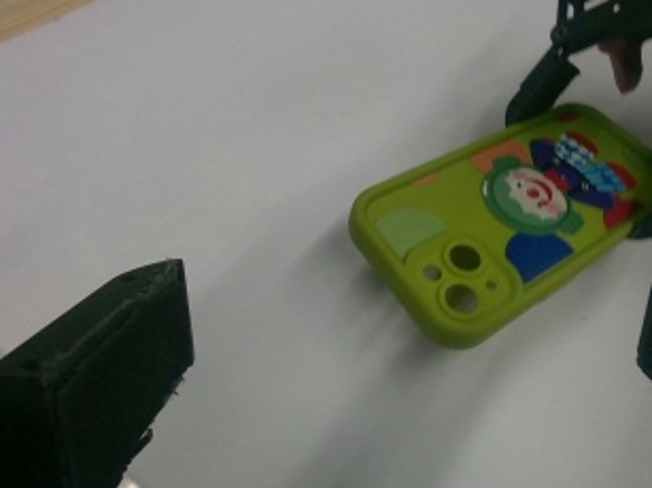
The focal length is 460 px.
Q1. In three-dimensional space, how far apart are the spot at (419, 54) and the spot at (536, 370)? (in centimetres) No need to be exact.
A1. approx. 22 centimetres

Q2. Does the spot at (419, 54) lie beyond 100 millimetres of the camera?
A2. yes

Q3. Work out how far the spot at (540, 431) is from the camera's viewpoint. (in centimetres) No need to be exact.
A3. approx. 17 centimetres

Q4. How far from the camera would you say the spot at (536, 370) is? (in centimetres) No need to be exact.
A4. approx. 18 centimetres

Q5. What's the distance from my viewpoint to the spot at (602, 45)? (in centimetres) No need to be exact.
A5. approx. 21 centimetres

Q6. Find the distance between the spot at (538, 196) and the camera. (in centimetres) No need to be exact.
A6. approx. 19 centimetres

